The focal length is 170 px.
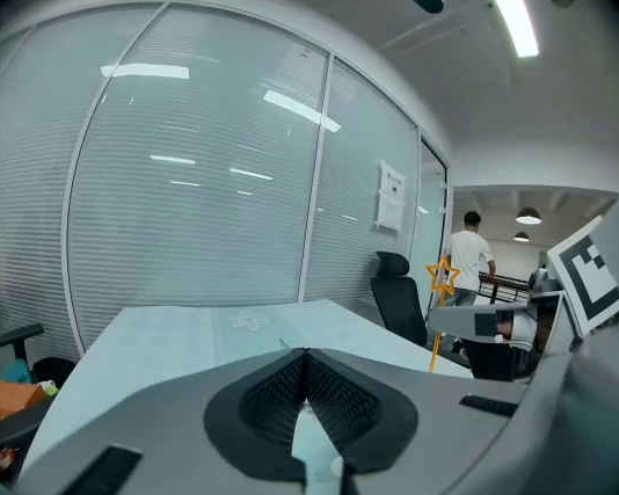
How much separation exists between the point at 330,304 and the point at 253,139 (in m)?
0.91

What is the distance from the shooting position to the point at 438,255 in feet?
6.55

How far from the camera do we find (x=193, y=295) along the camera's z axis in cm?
64.2

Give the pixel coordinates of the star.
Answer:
(442, 275)

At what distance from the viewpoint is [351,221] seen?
105.8cm

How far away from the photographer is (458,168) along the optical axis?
1.92 meters

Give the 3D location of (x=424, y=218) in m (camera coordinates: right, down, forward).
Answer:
(1.208, -0.323, 1.651)

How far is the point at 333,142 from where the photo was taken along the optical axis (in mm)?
937

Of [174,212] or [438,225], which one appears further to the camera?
[438,225]

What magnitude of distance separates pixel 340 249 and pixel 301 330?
564mm

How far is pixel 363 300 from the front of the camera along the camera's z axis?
1.19 metres

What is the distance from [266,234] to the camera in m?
0.79

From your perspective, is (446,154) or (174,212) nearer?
(174,212)

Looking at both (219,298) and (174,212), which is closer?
(174,212)

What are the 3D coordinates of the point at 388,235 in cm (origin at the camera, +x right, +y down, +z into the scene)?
(60.5, -9.5, 127.3)

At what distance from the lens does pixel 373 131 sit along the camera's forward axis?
110.7 centimetres

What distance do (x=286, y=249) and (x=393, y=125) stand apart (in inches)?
53.29

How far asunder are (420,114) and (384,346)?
2.21 meters
